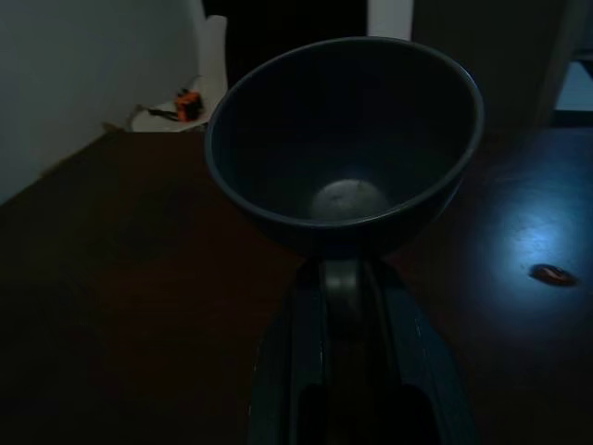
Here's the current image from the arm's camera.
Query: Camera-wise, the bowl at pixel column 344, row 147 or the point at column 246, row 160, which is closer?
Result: point at column 246, row 160
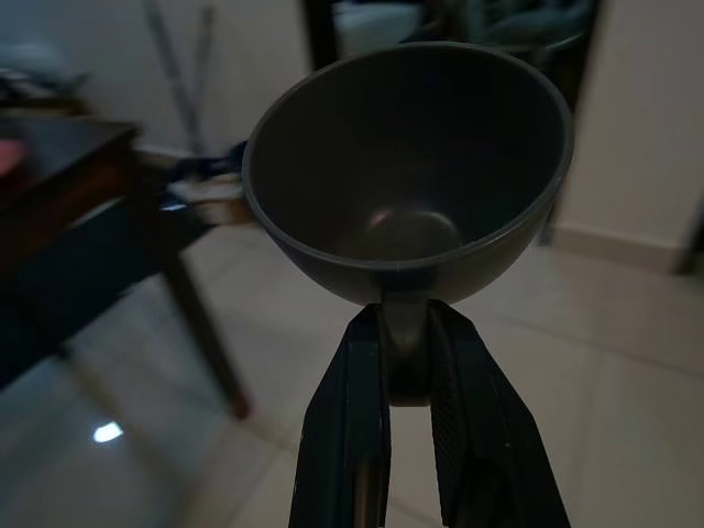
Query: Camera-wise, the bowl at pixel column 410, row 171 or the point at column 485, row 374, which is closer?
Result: point at column 485, row 374
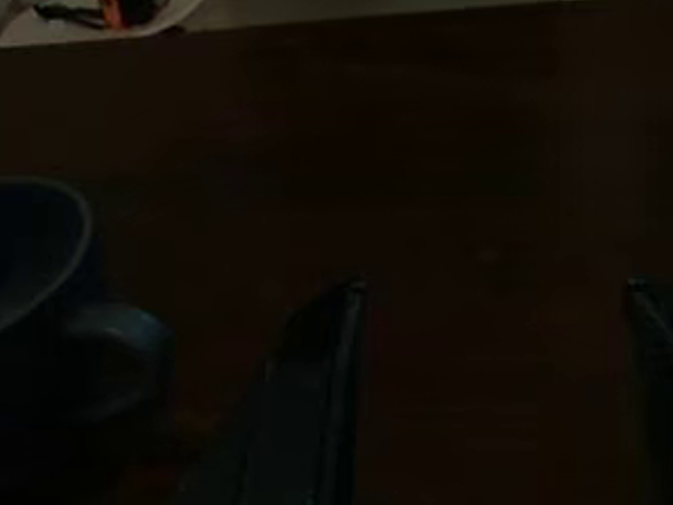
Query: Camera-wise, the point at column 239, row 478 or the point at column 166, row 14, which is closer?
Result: point at column 239, row 478
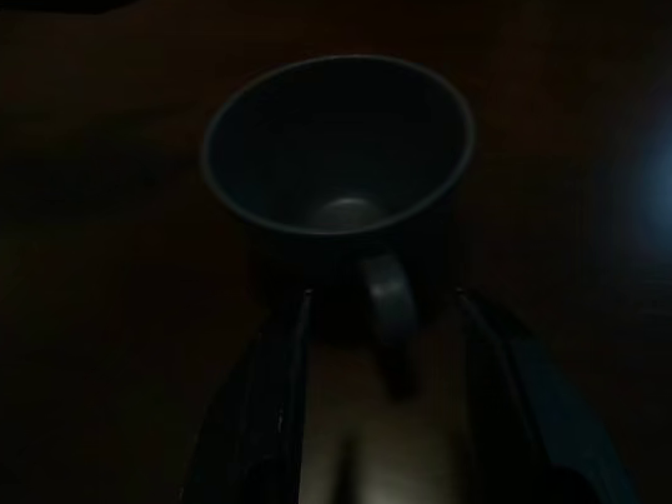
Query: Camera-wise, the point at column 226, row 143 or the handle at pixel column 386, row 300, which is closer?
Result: handle at pixel column 386, row 300
